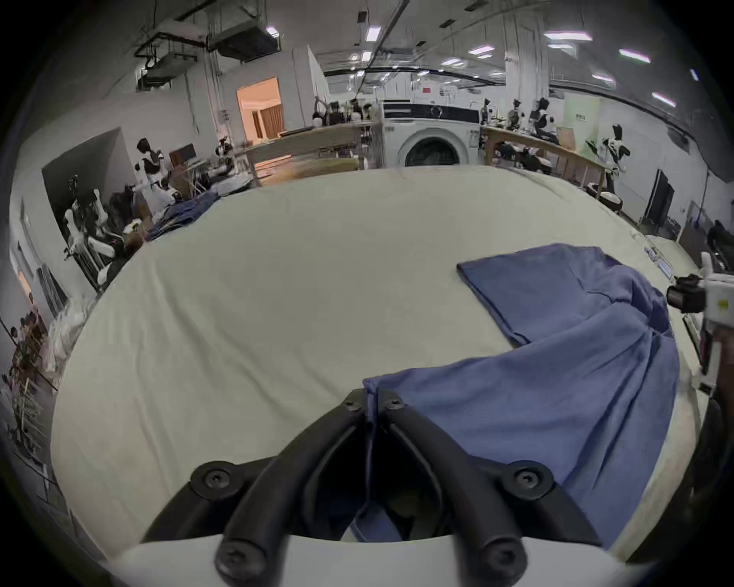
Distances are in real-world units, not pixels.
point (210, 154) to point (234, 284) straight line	5884 mm
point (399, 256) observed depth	302 mm
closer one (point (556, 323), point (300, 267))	point (556, 323)
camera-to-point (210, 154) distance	3586 mm
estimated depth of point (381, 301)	244 mm
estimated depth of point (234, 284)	288 mm
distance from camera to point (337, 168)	1305 mm
